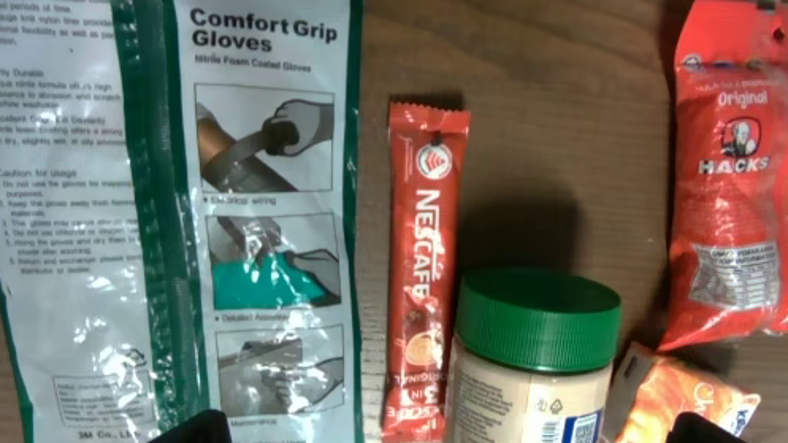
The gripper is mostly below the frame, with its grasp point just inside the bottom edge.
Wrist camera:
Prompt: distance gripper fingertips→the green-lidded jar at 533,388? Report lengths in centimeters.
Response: ~9.8 cm

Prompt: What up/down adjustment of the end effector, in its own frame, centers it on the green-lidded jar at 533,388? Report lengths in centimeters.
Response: 5.2 cm down

